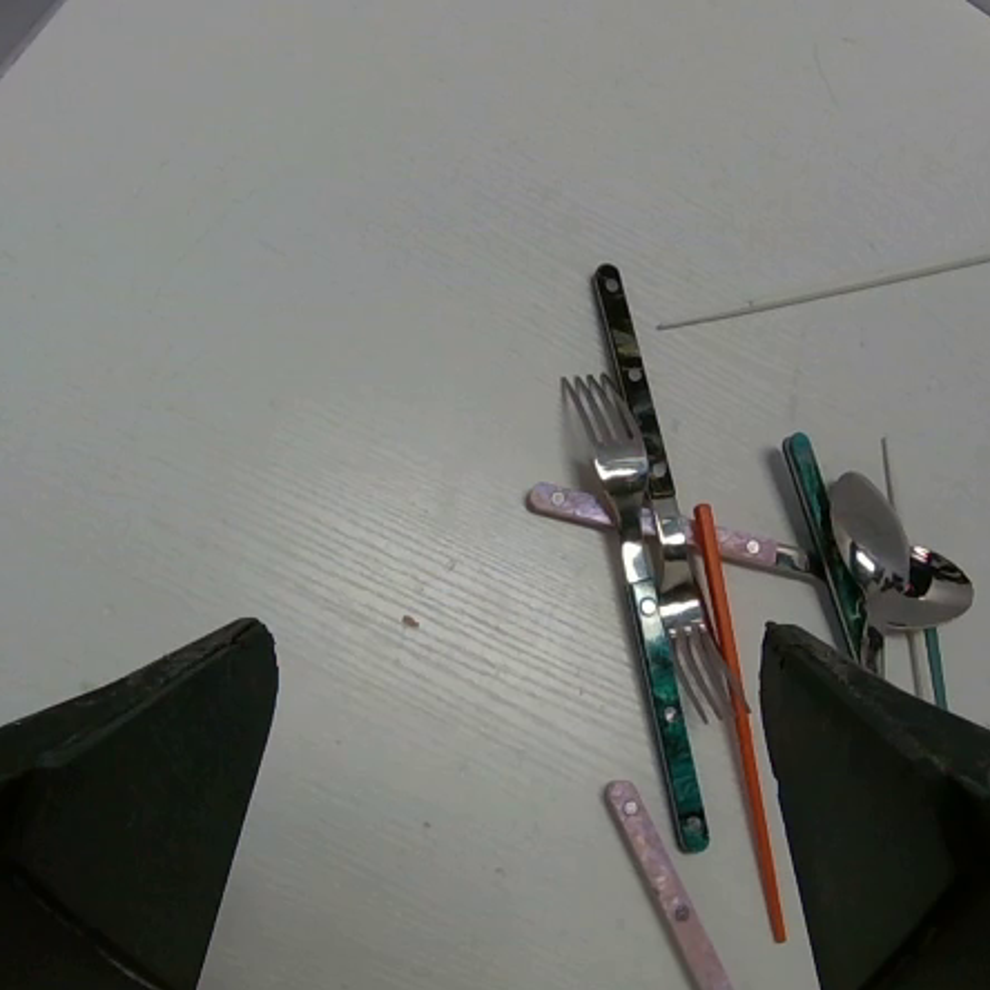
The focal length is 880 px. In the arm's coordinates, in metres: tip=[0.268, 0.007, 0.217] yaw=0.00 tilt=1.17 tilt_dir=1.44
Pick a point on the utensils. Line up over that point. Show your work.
Utensils: pixel (643, 585)
Going straight down, the gripper lands at: (372, 721)
Error right in the picture ≈ 0.108 m
Error up in the picture ≈ 0.058 m
Picture right, in the arm's axes = (cos(yaw), sin(yaw)) = (cos(0.00), sin(0.00)) = (1.000, 0.000)
Picture up, in the arm's axes = (-sin(yaw), cos(yaw)) = (0.000, 1.000)
Move = error right × picture right + error up × picture up = 0.108 × (1.000, 0.000) + 0.058 × (0.000, 1.000) = (0.108, 0.058) m
New position = tip + move = (0.268, 0.007) + (0.108, 0.058) = (0.376, 0.065) m
Distance to move = √(0.108² + 0.058²) = 0.123 m
Lined up to begin with (within 0.02 m)? 0.123 ≥ 0.02, so no
